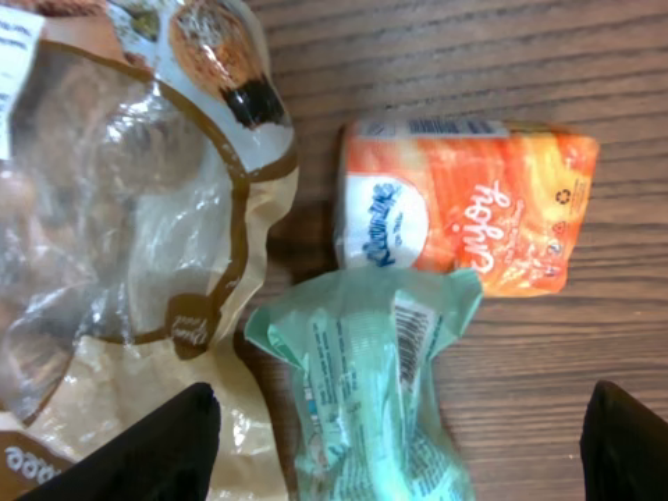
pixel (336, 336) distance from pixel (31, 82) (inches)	4.1
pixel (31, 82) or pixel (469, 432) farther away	pixel (469, 432)
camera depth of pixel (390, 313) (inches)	4.6
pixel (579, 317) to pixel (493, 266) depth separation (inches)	1.3
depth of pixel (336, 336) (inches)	4.6
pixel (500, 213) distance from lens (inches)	5.3
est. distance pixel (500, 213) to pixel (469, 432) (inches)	4.2
